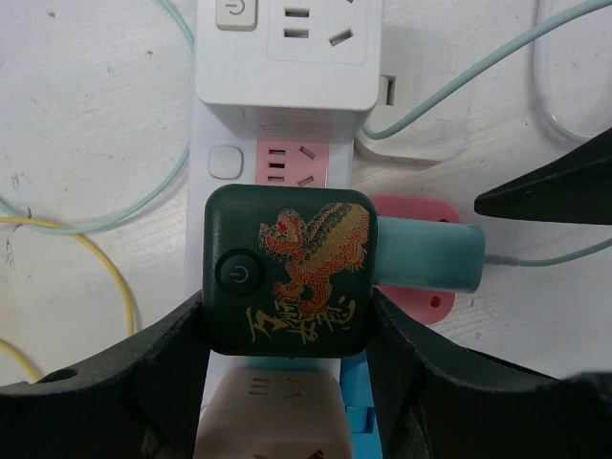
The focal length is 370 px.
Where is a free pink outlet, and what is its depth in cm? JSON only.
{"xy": [285, 163], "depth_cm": 16.9}
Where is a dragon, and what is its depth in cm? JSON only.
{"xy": [316, 251], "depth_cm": 11.5}
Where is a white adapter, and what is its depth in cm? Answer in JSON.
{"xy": [419, 59], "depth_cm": 19.9}
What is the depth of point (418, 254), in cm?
13.4
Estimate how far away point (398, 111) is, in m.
0.200
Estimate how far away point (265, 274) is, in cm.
11.4
